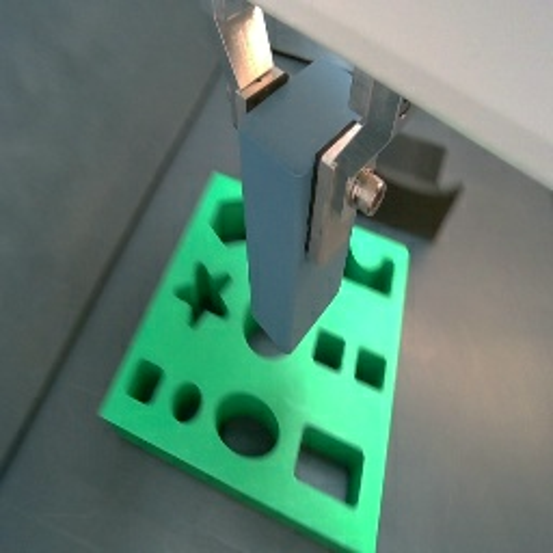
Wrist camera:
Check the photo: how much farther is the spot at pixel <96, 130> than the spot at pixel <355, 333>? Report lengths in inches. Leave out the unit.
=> 2.6
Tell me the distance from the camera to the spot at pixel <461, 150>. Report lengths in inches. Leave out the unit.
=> 20.2
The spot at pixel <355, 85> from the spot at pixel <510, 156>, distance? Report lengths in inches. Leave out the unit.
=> 2.1
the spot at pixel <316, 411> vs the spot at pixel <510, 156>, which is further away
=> spot at pixel <316, 411>
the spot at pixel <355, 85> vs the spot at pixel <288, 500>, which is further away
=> spot at pixel <288, 500>
